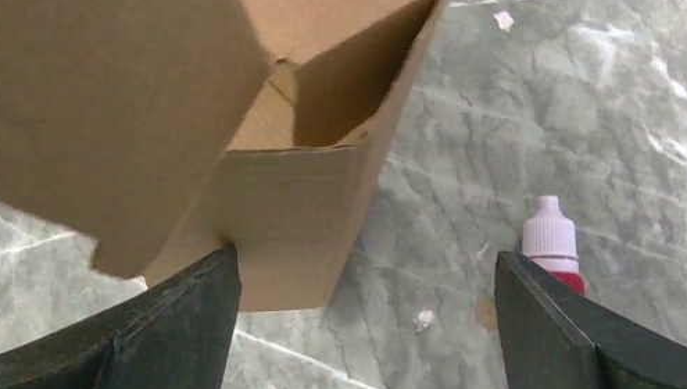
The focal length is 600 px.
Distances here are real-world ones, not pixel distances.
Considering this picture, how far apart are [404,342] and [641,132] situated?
0.351ft

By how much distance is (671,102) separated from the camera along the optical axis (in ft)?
0.64

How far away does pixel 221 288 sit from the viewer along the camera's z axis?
14.2 cm

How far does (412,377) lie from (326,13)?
0.12 metres

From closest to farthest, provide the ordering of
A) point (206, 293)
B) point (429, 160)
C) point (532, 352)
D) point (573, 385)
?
point (573, 385) < point (532, 352) < point (206, 293) < point (429, 160)

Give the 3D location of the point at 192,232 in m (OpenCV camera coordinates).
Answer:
(-0.035, 0.009, 0.145)

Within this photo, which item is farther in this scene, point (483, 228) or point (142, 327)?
point (483, 228)

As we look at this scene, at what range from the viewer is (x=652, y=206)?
0.19 m

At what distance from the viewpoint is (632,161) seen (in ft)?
0.64

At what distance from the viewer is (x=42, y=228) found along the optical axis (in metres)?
0.25

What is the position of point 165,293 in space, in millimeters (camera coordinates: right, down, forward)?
(-34, 19, 118)

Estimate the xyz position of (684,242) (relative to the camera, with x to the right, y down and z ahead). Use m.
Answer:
(0.109, 0.015, 0.184)

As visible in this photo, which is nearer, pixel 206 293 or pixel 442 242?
pixel 206 293

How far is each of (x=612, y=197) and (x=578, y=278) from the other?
0.112ft

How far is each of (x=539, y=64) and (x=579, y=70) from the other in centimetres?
1.4

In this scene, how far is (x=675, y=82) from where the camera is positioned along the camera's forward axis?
0.20 metres

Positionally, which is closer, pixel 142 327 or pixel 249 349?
pixel 142 327

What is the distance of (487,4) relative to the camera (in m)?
0.22

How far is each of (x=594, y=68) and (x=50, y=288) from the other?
221 millimetres

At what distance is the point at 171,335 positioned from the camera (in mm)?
109

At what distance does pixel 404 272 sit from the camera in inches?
8.15

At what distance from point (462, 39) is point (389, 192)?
0.06 m

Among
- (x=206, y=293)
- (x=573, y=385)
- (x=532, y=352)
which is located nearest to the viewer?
(x=573, y=385)
